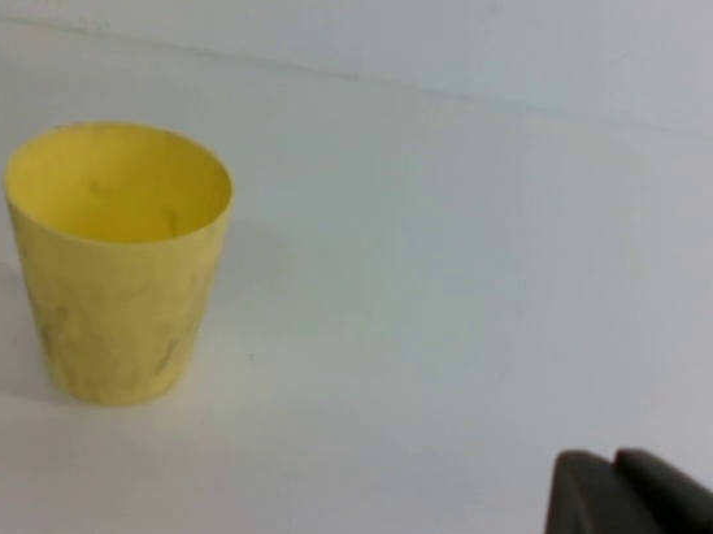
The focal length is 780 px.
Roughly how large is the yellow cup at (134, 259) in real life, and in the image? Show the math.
Physical span ≈ 10.7 cm
Opposite edges: (103, 122), (164, 392)
Apparent span = √((164 − 103)² + (392 − 122)²) = 277 px
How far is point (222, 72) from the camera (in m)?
0.547
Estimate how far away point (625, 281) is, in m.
0.425
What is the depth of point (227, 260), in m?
0.386
